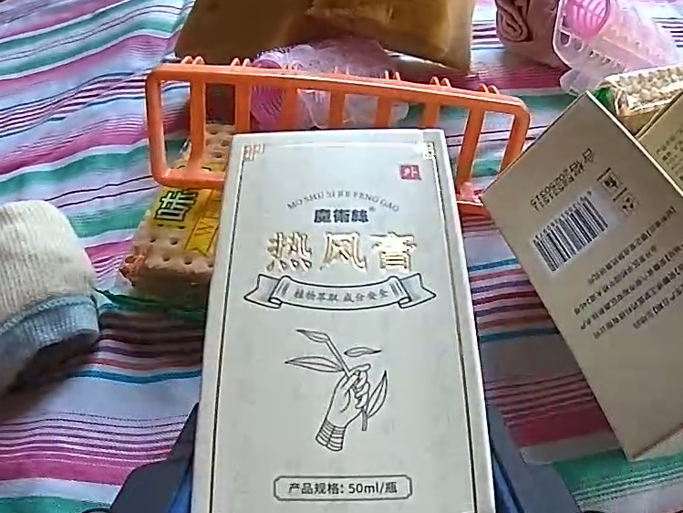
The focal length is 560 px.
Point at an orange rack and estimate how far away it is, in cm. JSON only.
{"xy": [345, 83], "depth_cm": 18.1}
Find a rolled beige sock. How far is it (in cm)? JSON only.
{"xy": [22, 295], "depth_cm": 17.3}
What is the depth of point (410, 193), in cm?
11.8
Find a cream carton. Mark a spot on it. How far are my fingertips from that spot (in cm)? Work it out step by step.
Where the fingertips would meet: pixel (348, 423), depth ≈ 12.9 cm
Cream carton: pixel (346, 350), depth ≈ 9.8 cm
Ahead = object depth − fingertip depth = 9.8 − 12.9 = -3.1 cm
Right of the fingertips ≈ -0.1 cm
Down from the fingertips ≈ -2.2 cm
Distance = √(ahead² + right² + down²) = √((-3.1)² + (-0.1)² + (-2.2)²) = 3.8 cm
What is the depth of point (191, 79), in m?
0.177
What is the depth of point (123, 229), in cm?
23.2
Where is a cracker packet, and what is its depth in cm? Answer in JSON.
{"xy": [177, 245], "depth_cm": 19.8}
